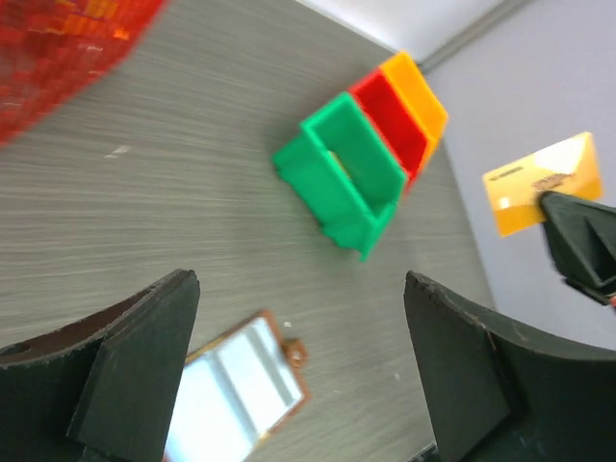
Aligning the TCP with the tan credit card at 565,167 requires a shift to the right.
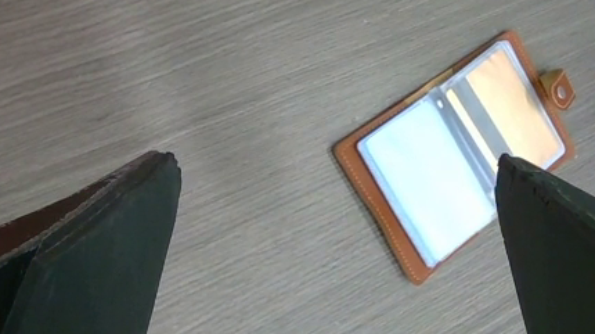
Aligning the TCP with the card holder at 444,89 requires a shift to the right.
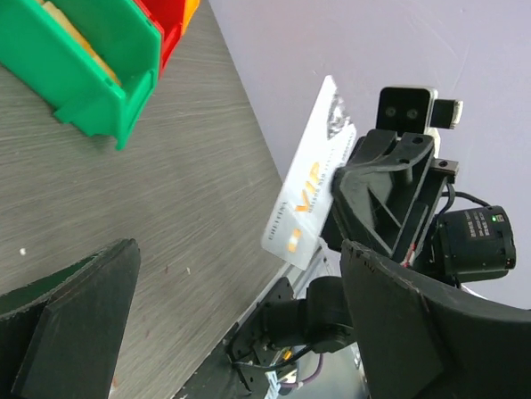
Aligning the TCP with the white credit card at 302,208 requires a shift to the right.
